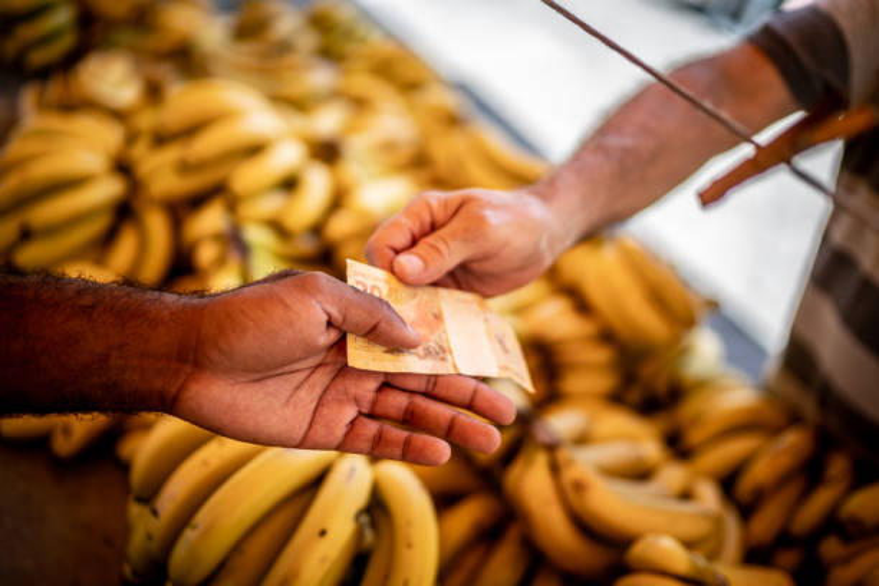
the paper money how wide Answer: 5.5 cm
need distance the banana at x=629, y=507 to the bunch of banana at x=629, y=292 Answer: 25.0 cm
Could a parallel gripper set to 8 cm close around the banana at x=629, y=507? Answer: yes
